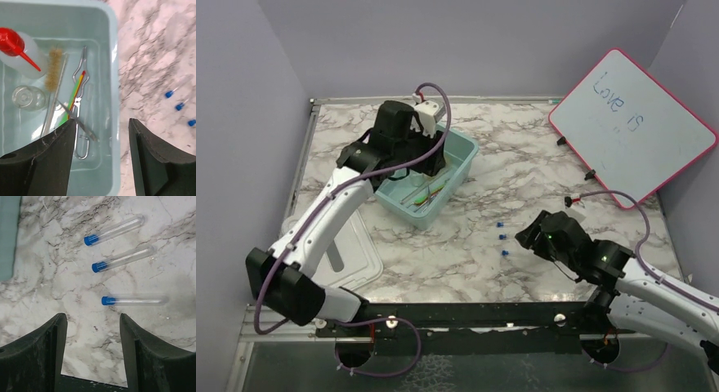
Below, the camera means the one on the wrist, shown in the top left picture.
1. what is distance of the rod seen at [54, 102] to the camera
[centimetres]
Around 37.9 centimetres.
2. Does the brush seen at [54, 69] appear deeper in the image than the dropper seen at [14, 49]? (yes/no)
Yes
3. Distance of pixel [169, 120] from the lens, in centimetres?
39.9 centimetres, roughly.
4. What is the distance between the camera and pixel [105, 153], in centimetres?
Maybe 32.0 centimetres.
5. How far is the brush seen at [54, 69] from the dropper seen at [14, 49], in centimetres?
They're about 13.1 centimetres apart.
